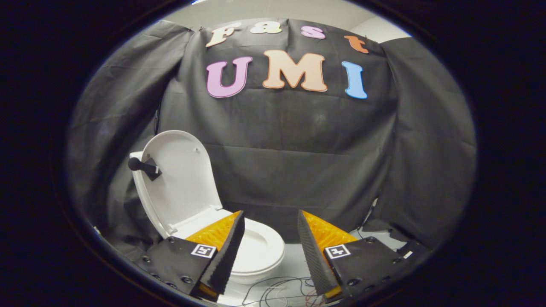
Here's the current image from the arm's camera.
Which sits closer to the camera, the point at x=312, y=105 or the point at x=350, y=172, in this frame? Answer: Closer: the point at x=312, y=105
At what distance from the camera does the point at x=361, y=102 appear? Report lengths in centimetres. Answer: Around 64.7 cm.
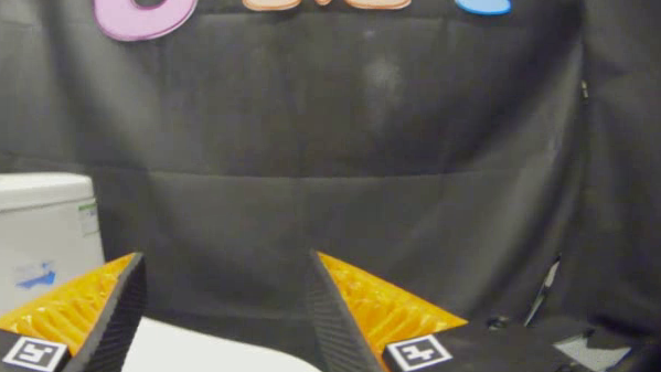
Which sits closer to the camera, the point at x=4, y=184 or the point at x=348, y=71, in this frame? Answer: Closer: the point at x=4, y=184
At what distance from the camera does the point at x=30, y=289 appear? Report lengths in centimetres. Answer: Around 38.8 cm.
